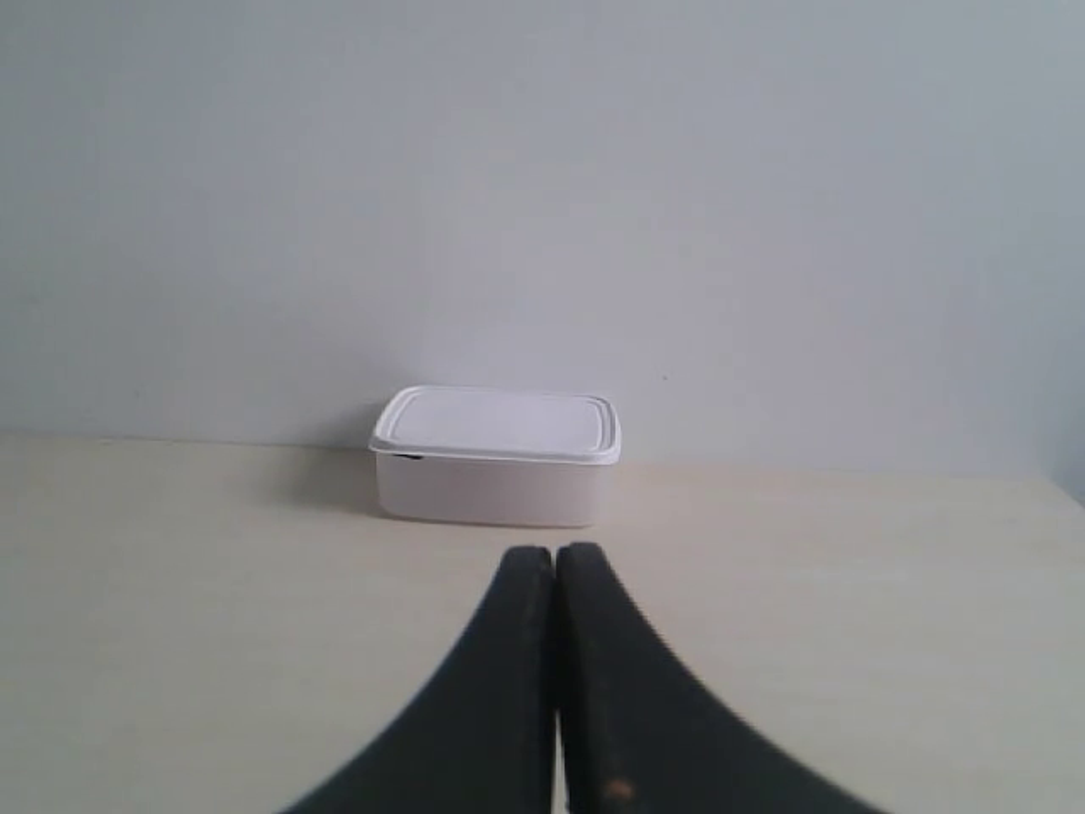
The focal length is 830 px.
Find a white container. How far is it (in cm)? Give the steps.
Pixel: (465, 453)
Edges: (369, 448), (611, 465)
Apparent size = √((611 - 369)² + (465 - 448)²) = 243 px
Real size ≈ 17.6 cm
Depth = focal length × real size / apparent size = 830 × 17.6 / 243 = 60.1 cm
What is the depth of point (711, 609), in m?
0.541
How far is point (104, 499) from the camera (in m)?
0.642
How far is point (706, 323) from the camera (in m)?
0.705
